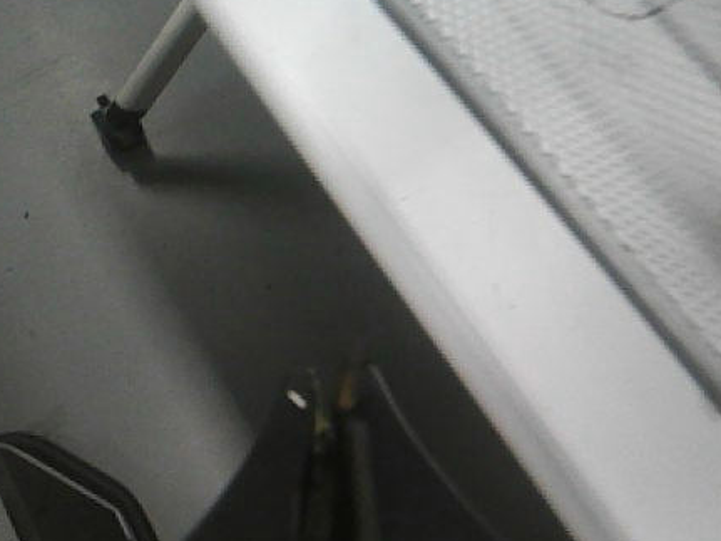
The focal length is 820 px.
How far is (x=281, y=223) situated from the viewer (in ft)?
3.358

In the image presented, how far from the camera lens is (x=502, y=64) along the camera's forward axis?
28.6 centimetres

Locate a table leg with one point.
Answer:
(149, 79)

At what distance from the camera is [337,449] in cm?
9.3

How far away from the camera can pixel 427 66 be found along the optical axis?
0.931 feet

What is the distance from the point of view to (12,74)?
105.3cm

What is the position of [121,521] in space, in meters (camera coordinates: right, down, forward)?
(-0.253, 0.264, 0.884)

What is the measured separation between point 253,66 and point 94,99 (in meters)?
0.844

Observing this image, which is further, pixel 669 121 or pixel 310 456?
pixel 669 121

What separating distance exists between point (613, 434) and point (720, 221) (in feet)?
0.262

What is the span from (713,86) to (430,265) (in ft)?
0.398

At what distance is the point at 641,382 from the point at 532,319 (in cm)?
3.5

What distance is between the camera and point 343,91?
278 millimetres

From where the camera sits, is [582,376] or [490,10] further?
[490,10]

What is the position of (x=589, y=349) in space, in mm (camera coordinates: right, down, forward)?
(68, 23, 252)

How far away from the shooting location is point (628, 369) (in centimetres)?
25.1

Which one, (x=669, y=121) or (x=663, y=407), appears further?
(x=669, y=121)

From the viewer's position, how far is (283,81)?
10.93 inches
